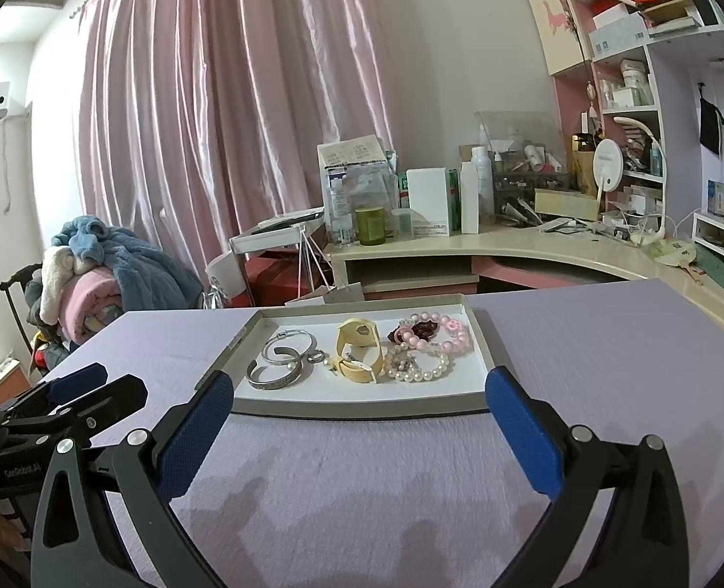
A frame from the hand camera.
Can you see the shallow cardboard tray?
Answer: yep
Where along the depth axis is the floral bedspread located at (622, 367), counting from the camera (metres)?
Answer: I can't spot any floral bedspread.
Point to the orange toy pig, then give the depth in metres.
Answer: I can't answer that: there isn't an orange toy pig in the photo.
